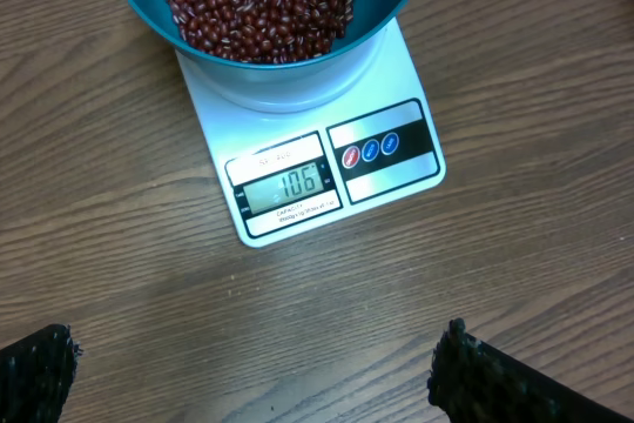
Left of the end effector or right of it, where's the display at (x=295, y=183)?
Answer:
right
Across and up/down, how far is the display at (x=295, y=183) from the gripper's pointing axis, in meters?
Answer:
0.024 meters right / 0.025 meters down
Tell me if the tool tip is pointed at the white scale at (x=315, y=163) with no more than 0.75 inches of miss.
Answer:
no
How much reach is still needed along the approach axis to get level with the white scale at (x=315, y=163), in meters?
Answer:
about 0.178 meters
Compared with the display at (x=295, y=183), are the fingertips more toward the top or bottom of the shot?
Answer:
bottom
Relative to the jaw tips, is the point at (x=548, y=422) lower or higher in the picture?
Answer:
lower
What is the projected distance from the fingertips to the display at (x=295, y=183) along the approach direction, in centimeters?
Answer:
about 17.2 centimeters
